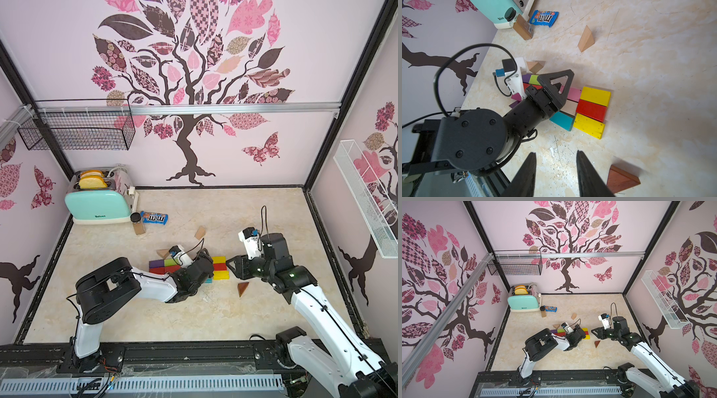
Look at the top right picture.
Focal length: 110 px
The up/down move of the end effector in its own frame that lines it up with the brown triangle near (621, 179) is 10.4 centimeters down.
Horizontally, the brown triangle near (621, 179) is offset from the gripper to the right.
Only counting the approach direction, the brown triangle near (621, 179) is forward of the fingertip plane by 4.0 centimeters.
